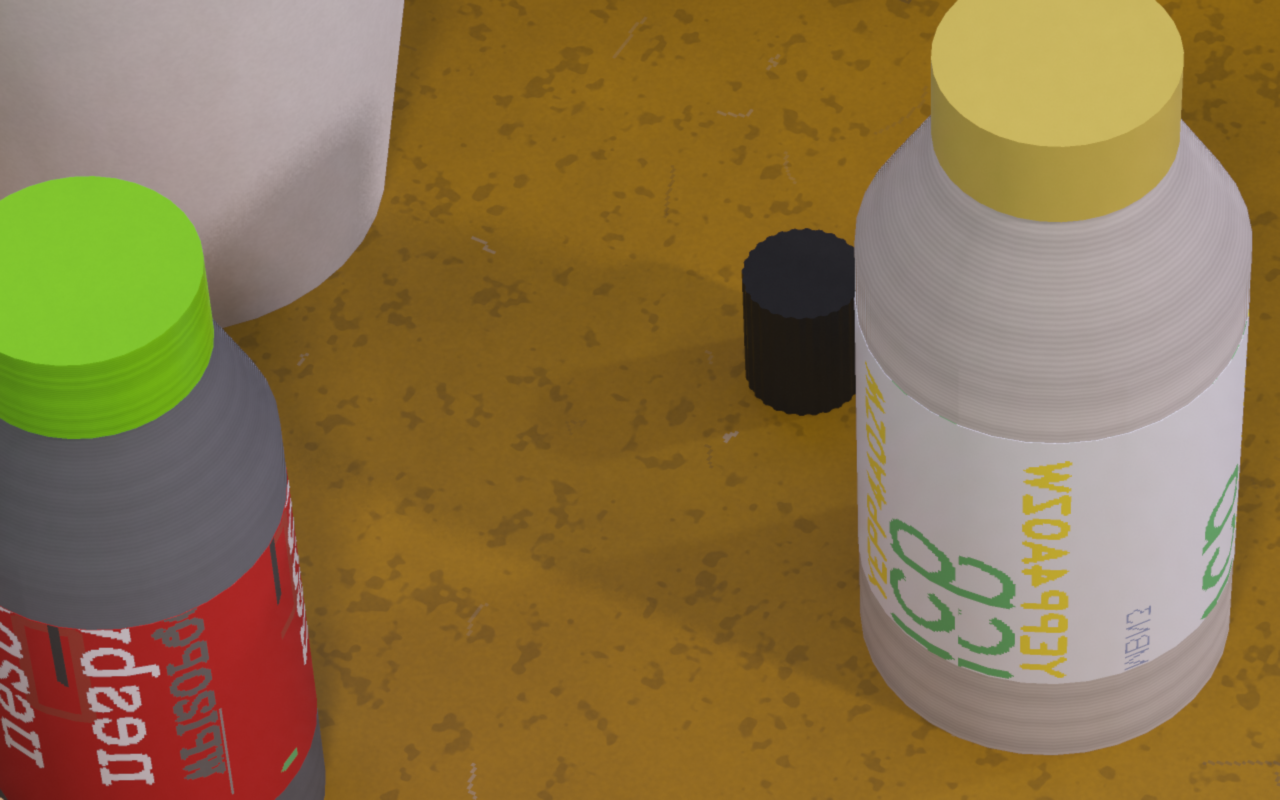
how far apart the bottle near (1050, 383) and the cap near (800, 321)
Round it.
8 centimetres
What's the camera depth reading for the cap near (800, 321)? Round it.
78 centimetres
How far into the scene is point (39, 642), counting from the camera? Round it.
70 centimetres
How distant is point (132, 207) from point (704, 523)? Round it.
12 centimetres
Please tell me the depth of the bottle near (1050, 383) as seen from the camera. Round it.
70 centimetres
